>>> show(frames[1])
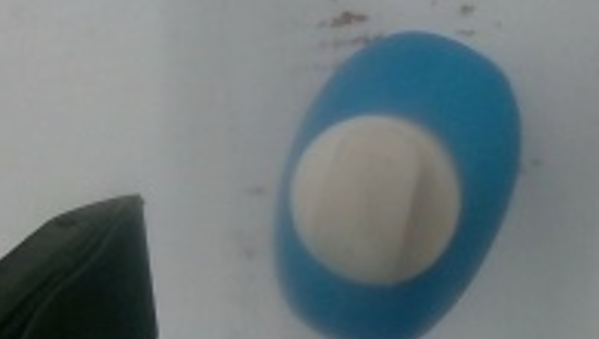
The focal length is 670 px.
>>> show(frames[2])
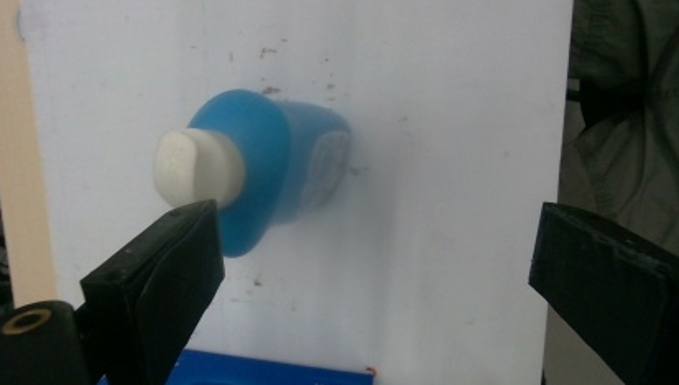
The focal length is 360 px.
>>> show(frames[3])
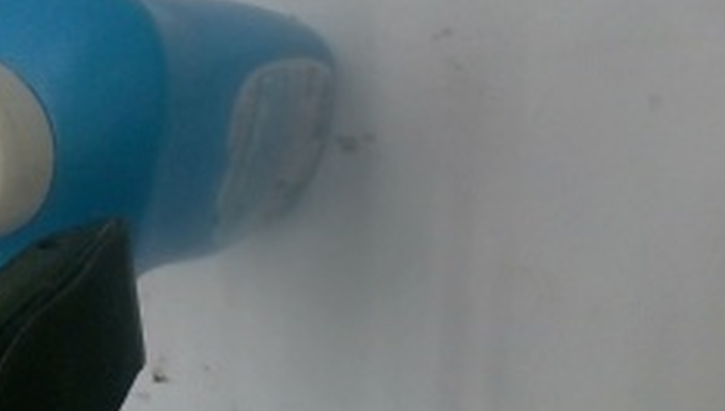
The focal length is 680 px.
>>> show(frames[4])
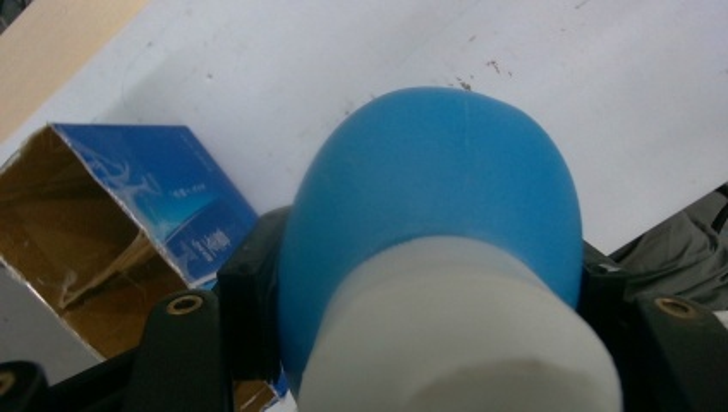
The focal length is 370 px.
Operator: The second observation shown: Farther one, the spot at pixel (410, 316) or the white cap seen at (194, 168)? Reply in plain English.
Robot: I'd go with the spot at pixel (410, 316).
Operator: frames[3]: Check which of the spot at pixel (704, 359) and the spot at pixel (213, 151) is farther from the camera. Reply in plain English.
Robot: That would be the spot at pixel (704, 359).
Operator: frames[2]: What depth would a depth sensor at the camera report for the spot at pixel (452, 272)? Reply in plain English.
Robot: I'd say 30.7 cm.
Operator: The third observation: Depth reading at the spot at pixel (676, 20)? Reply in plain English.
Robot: Close to 25.7 cm.
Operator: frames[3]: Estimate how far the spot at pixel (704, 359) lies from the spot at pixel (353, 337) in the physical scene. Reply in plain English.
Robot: Approximately 14.7 cm.
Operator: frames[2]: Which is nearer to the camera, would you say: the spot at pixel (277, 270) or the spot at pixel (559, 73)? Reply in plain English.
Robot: The spot at pixel (559, 73), by the look of it.
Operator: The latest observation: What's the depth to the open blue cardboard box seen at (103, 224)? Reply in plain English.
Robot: 35.2 cm.
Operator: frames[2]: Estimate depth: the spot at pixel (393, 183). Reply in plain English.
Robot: I'd say 30.7 cm.
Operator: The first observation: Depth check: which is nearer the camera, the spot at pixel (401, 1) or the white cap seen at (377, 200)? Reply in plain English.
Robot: Should be the white cap seen at (377, 200).
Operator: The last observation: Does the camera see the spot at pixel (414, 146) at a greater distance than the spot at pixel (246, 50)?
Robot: no
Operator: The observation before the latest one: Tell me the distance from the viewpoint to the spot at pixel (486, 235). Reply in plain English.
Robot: I'd say 28.3 cm.
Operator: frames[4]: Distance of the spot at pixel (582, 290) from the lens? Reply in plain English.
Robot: The spot at pixel (582, 290) sits about 8.1 cm away.
